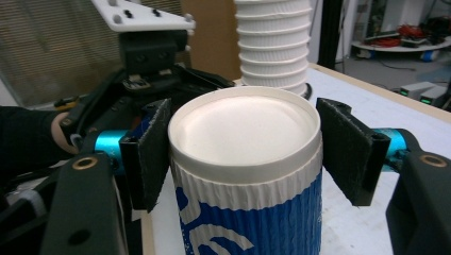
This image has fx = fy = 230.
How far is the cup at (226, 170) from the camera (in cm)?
8.6
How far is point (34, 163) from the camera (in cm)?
29.6
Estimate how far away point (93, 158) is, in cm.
7.1
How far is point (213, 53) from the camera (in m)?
1.94
